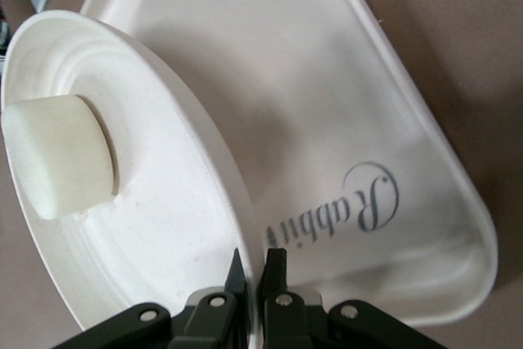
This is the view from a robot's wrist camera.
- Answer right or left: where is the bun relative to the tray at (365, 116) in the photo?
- left
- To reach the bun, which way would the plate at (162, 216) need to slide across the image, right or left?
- left
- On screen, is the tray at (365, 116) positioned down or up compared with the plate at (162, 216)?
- up
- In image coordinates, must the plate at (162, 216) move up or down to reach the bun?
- up
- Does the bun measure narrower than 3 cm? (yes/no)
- no
